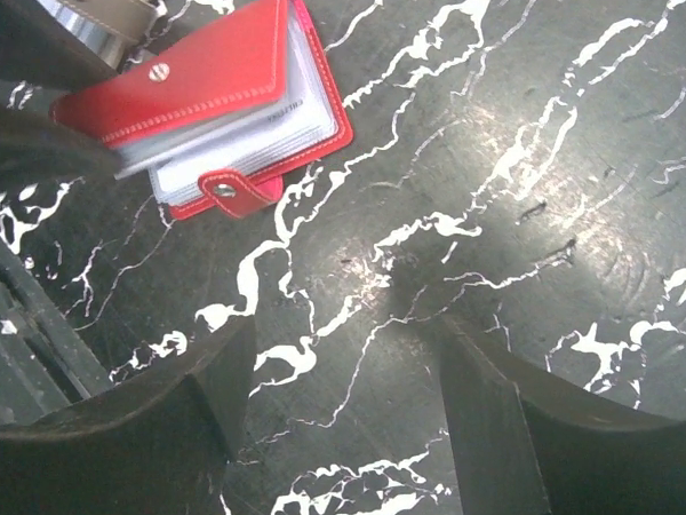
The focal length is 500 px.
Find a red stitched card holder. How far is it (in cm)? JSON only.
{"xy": [221, 115], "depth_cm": 19.0}
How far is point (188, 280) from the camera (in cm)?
26.5
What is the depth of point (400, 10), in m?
0.224
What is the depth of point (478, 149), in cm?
22.0
